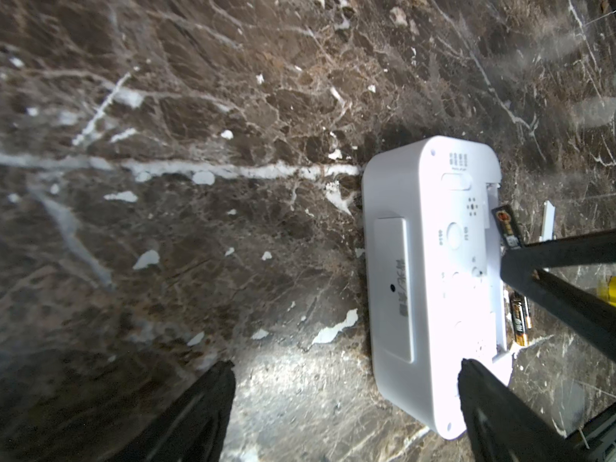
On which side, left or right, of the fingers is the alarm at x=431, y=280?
right
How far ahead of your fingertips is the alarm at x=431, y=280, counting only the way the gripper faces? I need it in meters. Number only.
0.031
